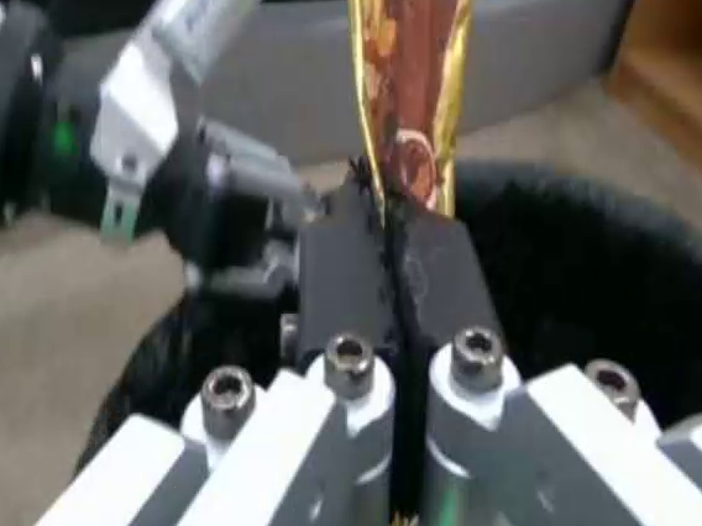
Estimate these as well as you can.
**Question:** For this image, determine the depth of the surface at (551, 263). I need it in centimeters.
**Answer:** The depth is 27.0 cm.

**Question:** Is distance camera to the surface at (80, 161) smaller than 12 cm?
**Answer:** No

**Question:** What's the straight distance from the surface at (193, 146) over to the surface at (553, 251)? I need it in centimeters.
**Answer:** About 15.6 cm apart.

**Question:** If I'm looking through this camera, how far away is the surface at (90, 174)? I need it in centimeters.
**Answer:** The surface at (90, 174) sits about 22.4 cm away.

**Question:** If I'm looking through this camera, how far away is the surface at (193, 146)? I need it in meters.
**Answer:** 0.238 m.

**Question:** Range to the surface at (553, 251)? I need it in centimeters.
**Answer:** Approximately 26.7 cm.

